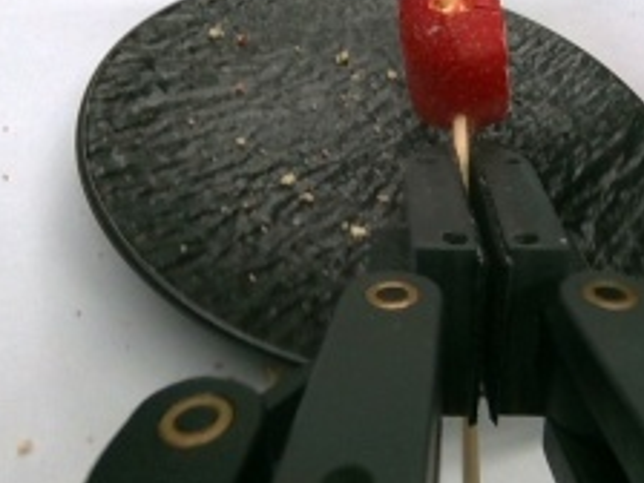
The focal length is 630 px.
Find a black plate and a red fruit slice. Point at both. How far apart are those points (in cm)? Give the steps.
Black plate: at (251, 127), depth ≈ 21.6 cm
Red fruit slice: at (452, 24), depth ≈ 10.2 cm
Gap across the image ≈ 6.1 cm
Depth gap = 21.6 − 10.2 = 11.4 cm
Distance = √(gap across the image² + depth gap²) = √(6.1² + 11.4²) = 12.9 cm
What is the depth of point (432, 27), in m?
0.104
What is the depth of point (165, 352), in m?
0.161
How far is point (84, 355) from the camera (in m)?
0.156
